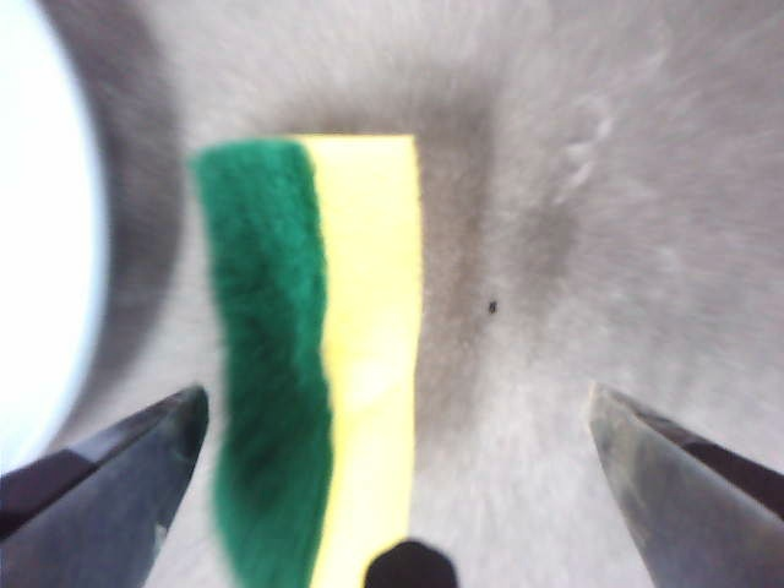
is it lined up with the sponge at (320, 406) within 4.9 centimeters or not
Yep

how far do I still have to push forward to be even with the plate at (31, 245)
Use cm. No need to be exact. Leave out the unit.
5

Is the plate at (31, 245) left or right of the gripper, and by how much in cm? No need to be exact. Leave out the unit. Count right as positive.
-11

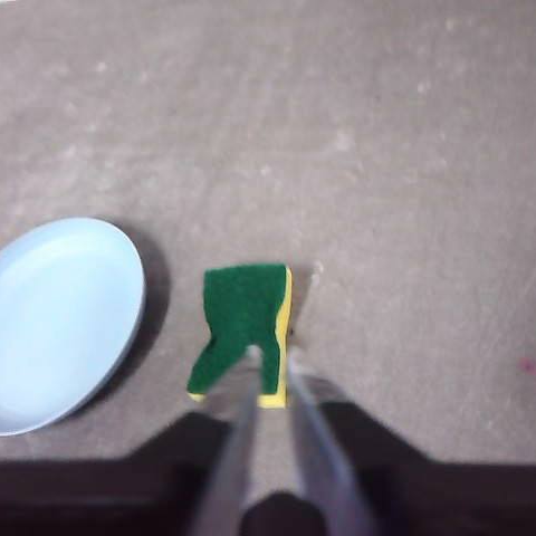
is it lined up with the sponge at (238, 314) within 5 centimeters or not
Nope

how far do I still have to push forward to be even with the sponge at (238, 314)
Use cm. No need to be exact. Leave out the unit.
21

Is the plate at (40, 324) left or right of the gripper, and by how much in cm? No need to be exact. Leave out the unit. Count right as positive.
-21

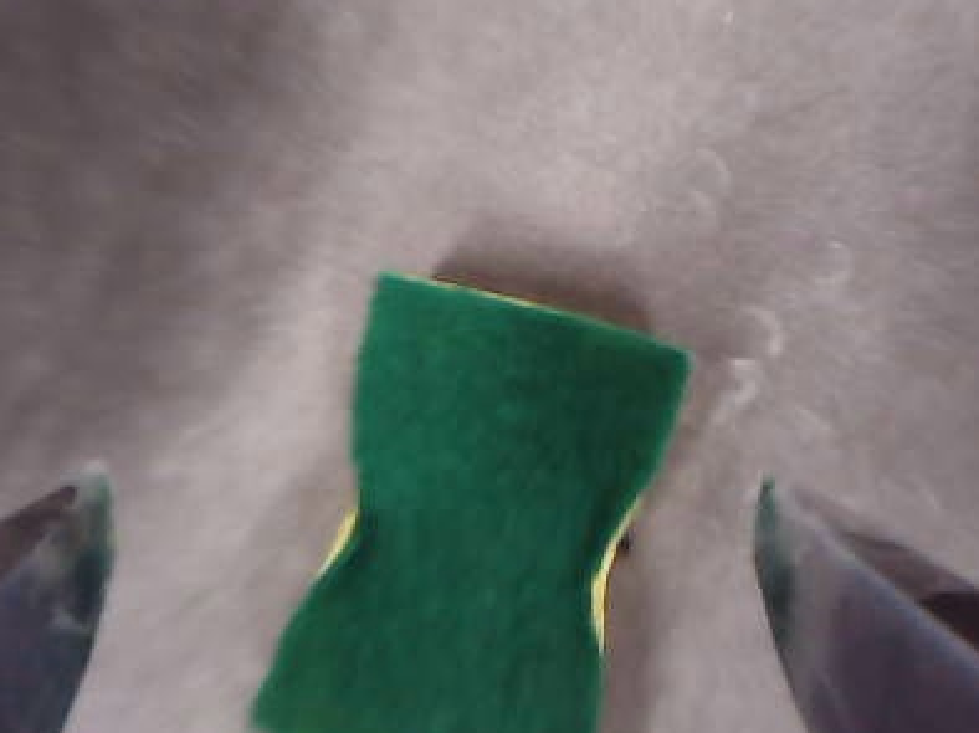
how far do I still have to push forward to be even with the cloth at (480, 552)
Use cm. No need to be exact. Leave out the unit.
8

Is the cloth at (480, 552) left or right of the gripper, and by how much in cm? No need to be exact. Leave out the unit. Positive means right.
+1

